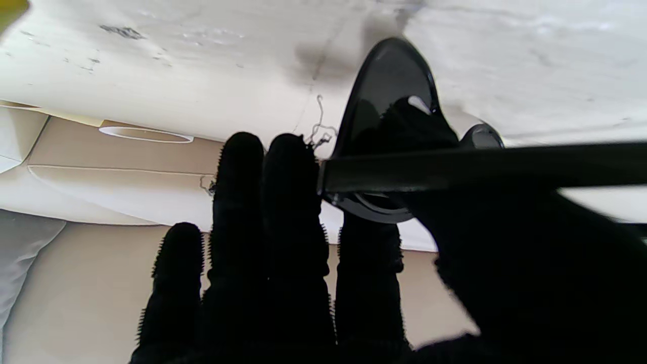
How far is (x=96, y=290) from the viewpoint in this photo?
1.042ft

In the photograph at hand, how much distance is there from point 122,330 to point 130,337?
0.013 m

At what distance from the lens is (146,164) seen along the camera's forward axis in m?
0.350

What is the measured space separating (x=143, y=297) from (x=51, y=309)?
11.2cm

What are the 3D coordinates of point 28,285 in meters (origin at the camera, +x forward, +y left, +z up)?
(0.322, 0.338, -0.124)

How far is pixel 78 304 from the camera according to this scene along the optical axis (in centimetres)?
31.5

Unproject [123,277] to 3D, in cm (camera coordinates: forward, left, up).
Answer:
(32.0, 22.0, -11.2)

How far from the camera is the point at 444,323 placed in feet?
1.020

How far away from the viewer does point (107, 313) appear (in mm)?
311

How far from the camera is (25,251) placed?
0.332 m

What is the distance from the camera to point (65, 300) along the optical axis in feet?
1.039

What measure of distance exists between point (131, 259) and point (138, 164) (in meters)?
0.116

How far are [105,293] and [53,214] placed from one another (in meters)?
0.119

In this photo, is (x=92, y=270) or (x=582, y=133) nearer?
(x=582, y=133)

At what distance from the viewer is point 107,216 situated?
1.076ft

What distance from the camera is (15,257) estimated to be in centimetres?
33.0

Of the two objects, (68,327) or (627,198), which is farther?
(68,327)

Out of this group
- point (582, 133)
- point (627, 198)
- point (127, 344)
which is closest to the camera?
point (582, 133)

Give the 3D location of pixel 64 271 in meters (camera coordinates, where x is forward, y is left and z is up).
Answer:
(0.326, 0.295, -0.108)

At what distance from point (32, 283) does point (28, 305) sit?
24 millimetres

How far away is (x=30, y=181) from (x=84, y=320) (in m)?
0.185

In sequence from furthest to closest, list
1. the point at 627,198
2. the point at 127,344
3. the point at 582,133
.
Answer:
1. the point at 127,344
2. the point at 627,198
3. the point at 582,133
